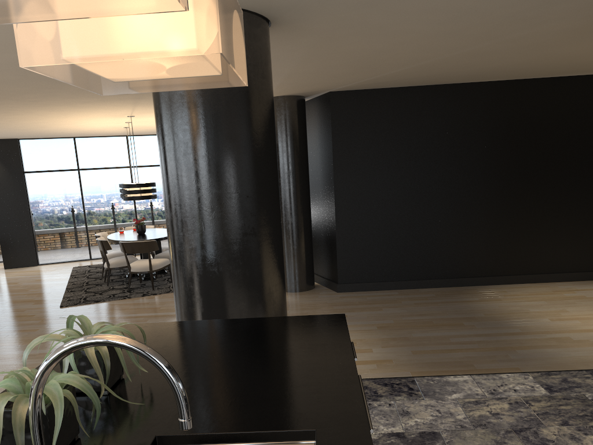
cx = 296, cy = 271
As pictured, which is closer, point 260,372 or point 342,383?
point 342,383

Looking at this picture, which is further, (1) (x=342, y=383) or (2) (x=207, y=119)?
(2) (x=207, y=119)

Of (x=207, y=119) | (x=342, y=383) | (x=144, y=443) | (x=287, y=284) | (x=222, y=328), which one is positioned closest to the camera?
(x=144, y=443)

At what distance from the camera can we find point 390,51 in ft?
15.2

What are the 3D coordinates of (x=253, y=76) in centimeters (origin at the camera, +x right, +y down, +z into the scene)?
(-28, -126, 331)

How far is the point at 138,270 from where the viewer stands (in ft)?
26.4

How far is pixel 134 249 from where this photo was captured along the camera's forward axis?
7.92 meters

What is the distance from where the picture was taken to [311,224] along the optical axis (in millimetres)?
7932

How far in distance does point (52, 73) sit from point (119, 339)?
3.56 feet

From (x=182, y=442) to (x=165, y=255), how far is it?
7.86m

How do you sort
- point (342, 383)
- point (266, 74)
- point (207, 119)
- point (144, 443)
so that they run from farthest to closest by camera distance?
point (266, 74) > point (207, 119) > point (342, 383) > point (144, 443)

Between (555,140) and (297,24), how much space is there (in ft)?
15.4

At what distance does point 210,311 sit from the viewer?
337 centimetres

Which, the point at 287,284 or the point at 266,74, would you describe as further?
the point at 287,284

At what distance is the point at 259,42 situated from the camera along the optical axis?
3.34m

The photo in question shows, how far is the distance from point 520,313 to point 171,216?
427 cm

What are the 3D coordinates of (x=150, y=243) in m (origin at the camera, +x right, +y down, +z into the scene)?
(-2.26, -0.43, 7.92)

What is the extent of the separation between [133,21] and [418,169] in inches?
236

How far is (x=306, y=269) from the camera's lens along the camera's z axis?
742 centimetres

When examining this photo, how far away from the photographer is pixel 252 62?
3294 mm

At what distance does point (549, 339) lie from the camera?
4928 mm

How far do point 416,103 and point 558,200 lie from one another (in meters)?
2.34

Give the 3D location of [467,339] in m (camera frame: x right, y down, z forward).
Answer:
(1.68, 0.67, 5.05)
